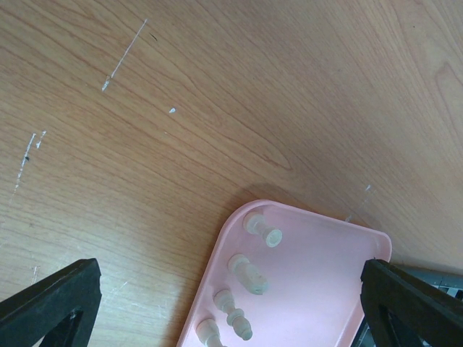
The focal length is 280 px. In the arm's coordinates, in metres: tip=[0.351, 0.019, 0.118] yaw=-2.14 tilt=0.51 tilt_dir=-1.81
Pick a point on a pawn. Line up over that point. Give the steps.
Pawn: pixel (224, 300)
Where the gripper would land: (156, 188)
Gap right in the image ≈ 0.044 m
Gap up in the image ≈ -0.097 m
Image right, in the arm's axes = (cos(yaw), sin(yaw)) = (cos(-2.14), sin(-2.14)) = (-0.539, -0.842)
Image up, in the arm's axes = (-sin(yaw), cos(yaw)) = (0.842, -0.539)
Move = gap right · image right + gap up · image up = 0.044 · (-0.539, -0.842) + (-0.097) · (0.842, -0.539) = (-0.105, 0.015) m
Goal = tip + move = (0.351, 0.019) + (-0.105, 0.015) = (0.246, 0.034) m
Length of the move = √((-0.105)² + 0.015²) = 0.106 m
Lined up before moving (within 0.02 m)? 0.106 ≥ 0.02, so no
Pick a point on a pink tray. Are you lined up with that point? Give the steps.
Pink tray: pixel (309, 306)
Where the gripper would land: (156, 188)
Gap right in the image ≈ 0.144 m
Gap up in the image ≈ -0.150 m
Image right, in the arm's axes = (cos(yaw), sin(yaw)) = (cos(-2.14), sin(-2.14)) = (-0.539, -0.842)
Image up, in the arm's axes = (-sin(yaw), cos(yaw)) = (0.842, -0.539)
Move = gap right · image right + gap up · image up = 0.144 · (-0.539, -0.842) + (-0.150) · (0.842, -0.539) = (-0.204, -0.040) m
Goal = tip + move = (0.351, 0.019) + (-0.204, -0.040) = (0.147, -0.021) m
Length of the move = √((-0.204)² + (-0.040)²) = 0.208 m
Lined up (within 0.02 m)? 0.208 ≥ 0.02, so no
